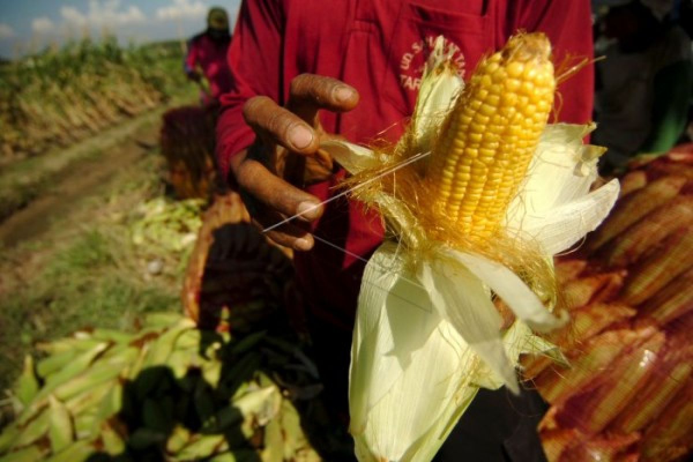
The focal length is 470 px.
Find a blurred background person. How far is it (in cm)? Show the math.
Position in the image: (211, 56)
Edge pixels: (205, 103), (215, 6)
Apparent span = sqrt((215 - 205)**2 + (103 - 6)**2) = 98 px
True span ~ 80.0 cm
Depth = focal length * true span / apparent span = 470 * 80.0 / 98 = 383.7 cm
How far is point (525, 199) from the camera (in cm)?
92.1
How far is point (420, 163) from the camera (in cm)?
90.0
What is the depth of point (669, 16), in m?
1.92
